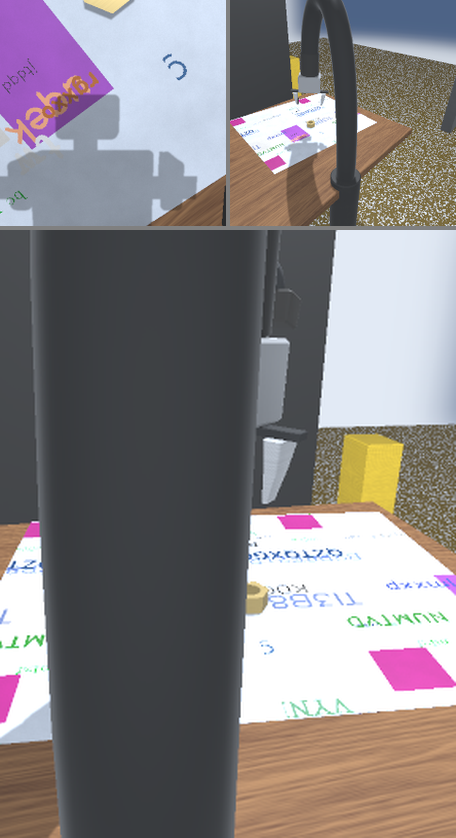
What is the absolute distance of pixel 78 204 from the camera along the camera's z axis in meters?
0.29

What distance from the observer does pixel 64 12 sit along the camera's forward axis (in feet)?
0.79

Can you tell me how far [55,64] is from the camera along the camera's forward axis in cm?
25.2

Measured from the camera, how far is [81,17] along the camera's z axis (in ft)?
0.79

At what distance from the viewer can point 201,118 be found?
0.26 m

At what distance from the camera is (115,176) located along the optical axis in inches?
10.96
